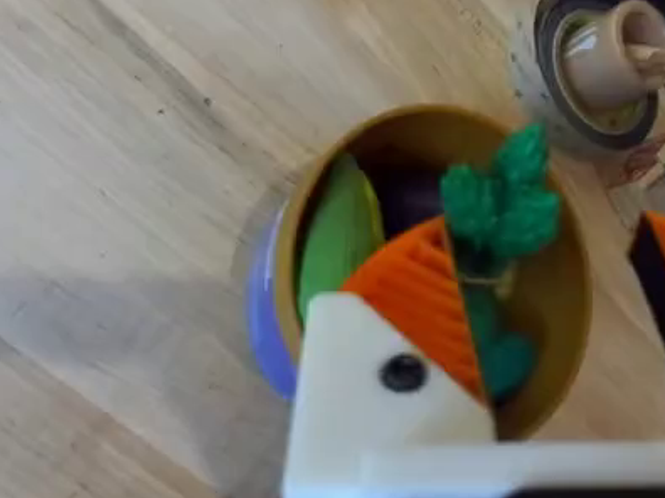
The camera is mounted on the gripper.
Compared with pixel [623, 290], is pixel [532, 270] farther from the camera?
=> nope
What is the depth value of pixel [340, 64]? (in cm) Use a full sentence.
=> Pixel [340, 64] lies at roughly 36.7cm from the camera.
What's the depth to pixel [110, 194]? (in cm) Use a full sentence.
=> Pixel [110, 194] sits 29.7cm from the camera.
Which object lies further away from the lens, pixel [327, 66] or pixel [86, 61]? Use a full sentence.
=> Depth comparison of pixel [327, 66] and pixel [86, 61]: the farther is pixel [327, 66].
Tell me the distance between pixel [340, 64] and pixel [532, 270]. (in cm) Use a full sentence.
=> In the real scene, pixel [340, 64] and pixel [532, 270] are separated by 17.0cm, point to point.
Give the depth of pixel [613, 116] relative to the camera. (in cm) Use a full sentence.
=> Pixel [613, 116] is at a depth of 42.1cm.
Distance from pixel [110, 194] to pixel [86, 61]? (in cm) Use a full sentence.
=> Measured in 3D, the distance from pixel [86, 61] to pixel [110, 194] is 6.8cm.
